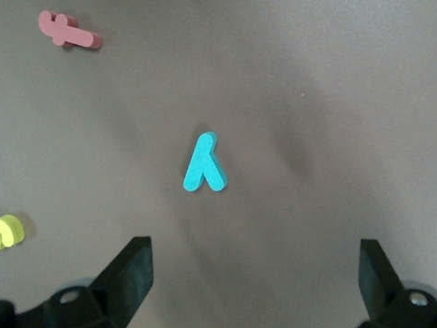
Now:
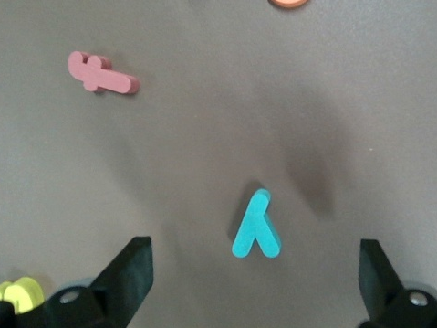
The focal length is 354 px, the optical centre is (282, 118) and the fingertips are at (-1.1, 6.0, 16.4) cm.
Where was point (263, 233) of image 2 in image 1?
[210, 169]
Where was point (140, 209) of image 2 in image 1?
[103, 152]
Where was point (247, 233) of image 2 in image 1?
[196, 169]
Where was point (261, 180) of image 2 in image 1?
[208, 123]
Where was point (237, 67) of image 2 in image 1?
[187, 23]
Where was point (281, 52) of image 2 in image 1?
[223, 9]
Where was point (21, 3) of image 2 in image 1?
out of view
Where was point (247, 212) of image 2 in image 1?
[195, 151]
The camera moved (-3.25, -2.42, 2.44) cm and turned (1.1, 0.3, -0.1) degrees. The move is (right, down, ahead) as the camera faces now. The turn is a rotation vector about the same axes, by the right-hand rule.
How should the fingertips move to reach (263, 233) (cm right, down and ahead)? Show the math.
Same point in image 1: (210, 169)
Lens distortion: small
With the camera's turn undone = (210, 169) rotated by (-1.1, -0.3, 0.1) degrees = (208, 176)
Parallax in y = 176 − 233 = -57 px
Pixels from centre = 176 − 118 = 58 px
Depth = (focal length × move down − pixels from centre × move ahead) / parallax = (354 × (-2.42) − 58 × 2.44) / (-57) = (-856.68 − 141.52) / (-57) = -998.2 / (-57) = 17.5 cm
Right of the camera = (x − centre x) × depth / focal length = (263 − 282) × 17.5 / 354 = -0.9 cm
Down from the camera = (y − centre y) × depth / focal length = (233 − 118) × 17.5 / 354 = 5.7 cm
From the fingertips = (right, down, depth) − fingertips = (-0.9, 5.7, 17.5) − (-1.1, 6.0, 16.4) = (0.2, -0.3, 1.1) cm
Between the fingers? maybe
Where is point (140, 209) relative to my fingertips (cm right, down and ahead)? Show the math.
Same point in image 1: (103, 152)
Lens distortion: small
With the camera's turn undone = (103, 152) rotated by (-1.1, -0.3, 0.1) degrees = (100, 159)
Parallax in y = 159 − 209 = -50 px
Pixels from centre = 159 − 118 = 41 px
Depth = (focal length × move down − pixels from centre × move ahead) / parallax = (354 × (-2.42) − 41 × 2.44) / (-50) = (-856.68 − 100.04) / (-50) = -956.72 / (-50) = 19.1 cm
Right of the camera = (x − centre x) × depth / focal length = (140 − 282) × 19.1 / 354 = -7.7 cm
Down from the camera = (y − centre y) × depth / focal length = (209 − 118) × 19.1 / 354 = 4.9 cm
From the fingertips = (right, down, depth) − fingertips = (-7.7, 4.9, 19.1) − (-1.1, 6.0, 16.4) = (-6.6, -1.1, 2.7) cm
Between the fingers? no
